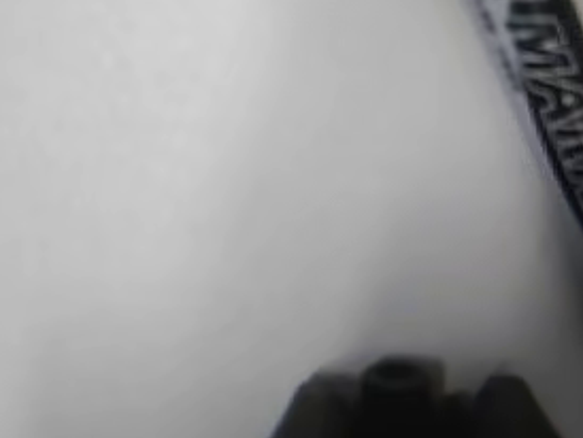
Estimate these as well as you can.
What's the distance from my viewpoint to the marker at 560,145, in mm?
101 mm or so.
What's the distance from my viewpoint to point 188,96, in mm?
113 mm or so.
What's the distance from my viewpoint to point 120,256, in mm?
119 mm or so.
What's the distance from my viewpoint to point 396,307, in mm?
117 mm or so.
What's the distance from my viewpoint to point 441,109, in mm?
109 mm or so.
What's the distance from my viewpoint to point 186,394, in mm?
123 mm or so.
